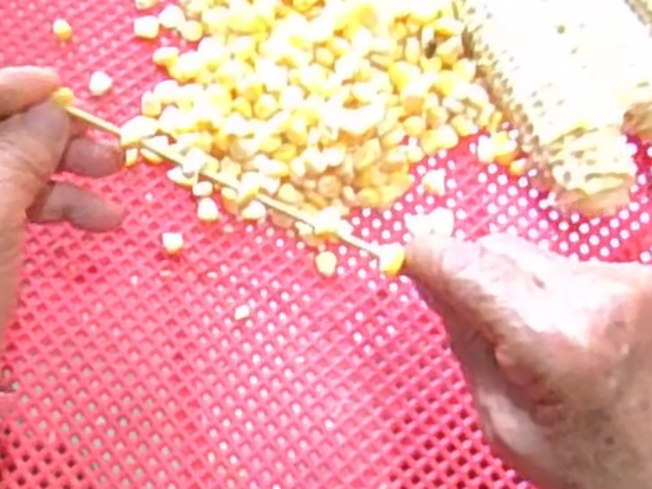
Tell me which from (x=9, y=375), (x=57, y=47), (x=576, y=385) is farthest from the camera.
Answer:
(x=57, y=47)

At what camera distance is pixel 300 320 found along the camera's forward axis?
0.36m

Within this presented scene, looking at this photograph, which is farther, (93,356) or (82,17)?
(82,17)

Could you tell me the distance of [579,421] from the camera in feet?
0.83

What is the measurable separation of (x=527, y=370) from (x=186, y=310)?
5.72 inches

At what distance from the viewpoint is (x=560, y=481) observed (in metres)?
0.26

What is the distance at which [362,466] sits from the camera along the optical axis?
0.34 m

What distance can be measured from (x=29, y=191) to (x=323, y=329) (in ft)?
0.44

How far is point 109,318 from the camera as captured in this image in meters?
0.35

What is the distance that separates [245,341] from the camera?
35.1 centimetres

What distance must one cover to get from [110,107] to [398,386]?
0.16m

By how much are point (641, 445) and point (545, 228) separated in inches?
5.52

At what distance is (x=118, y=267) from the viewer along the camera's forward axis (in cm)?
35.3

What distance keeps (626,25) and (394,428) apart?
187mm

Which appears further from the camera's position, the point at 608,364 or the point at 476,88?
the point at 476,88

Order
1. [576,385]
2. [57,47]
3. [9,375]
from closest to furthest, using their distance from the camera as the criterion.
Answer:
1. [576,385]
2. [9,375]
3. [57,47]

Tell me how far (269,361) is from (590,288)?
0.13 metres

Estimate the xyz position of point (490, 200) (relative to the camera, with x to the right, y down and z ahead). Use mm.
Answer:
(67, -18, 381)

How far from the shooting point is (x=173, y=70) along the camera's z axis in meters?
0.38

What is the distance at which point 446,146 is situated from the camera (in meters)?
0.38

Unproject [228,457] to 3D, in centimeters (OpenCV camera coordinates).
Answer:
(-3.6, 7.9, 33.9)

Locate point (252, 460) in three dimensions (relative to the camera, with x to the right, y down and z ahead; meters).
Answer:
(-0.028, 0.080, 0.340)

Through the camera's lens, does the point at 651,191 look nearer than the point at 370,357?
No
